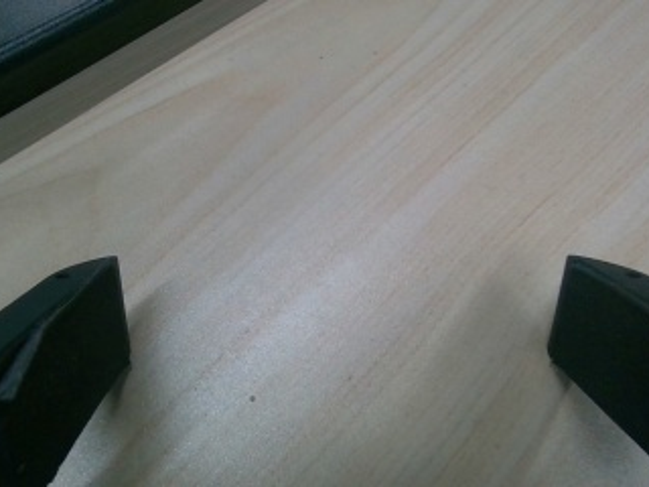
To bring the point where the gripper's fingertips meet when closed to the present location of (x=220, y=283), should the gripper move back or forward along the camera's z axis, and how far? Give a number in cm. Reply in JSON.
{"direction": "forward", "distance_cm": 2.8}

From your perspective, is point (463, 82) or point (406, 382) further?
point (463, 82)

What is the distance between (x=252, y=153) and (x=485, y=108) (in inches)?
3.79

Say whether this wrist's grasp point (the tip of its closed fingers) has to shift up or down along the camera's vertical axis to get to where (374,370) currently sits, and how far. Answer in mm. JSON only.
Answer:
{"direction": "down", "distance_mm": 30}

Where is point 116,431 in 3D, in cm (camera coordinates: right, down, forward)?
(-5.8, 5.3, 11.9)

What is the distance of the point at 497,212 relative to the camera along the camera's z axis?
0.159m

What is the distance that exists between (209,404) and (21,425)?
0.067 m

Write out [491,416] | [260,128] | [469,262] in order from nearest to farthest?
[491,416]
[469,262]
[260,128]

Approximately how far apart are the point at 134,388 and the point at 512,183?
0.145 metres

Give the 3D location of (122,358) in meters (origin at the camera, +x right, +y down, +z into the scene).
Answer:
(-0.052, 0.029, 0.110)

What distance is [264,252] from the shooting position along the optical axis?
0.486 feet

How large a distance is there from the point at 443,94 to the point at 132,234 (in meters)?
0.135

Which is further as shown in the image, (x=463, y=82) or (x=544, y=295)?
(x=463, y=82)

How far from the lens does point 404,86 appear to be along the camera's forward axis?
7.41 inches

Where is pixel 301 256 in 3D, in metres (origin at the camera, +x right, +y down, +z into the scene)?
(-0.008, 0.004, 0.148)

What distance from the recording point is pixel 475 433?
0.403 feet

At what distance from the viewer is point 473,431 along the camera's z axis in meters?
0.123

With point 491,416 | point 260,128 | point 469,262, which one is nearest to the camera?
point 491,416

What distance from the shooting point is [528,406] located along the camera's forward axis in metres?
0.127

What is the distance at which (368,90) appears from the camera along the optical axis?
0.186 meters

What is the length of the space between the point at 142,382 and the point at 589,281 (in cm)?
11.6

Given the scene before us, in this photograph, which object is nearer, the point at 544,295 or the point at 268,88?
the point at 544,295

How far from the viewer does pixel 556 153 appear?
6.80 inches

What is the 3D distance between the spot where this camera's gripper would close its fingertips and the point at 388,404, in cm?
4.3

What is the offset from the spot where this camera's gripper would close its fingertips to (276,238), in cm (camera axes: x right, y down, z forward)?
(-1.8, -0.9, 3.7)

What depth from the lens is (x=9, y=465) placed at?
5.8cm

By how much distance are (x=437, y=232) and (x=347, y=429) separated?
0.071 metres
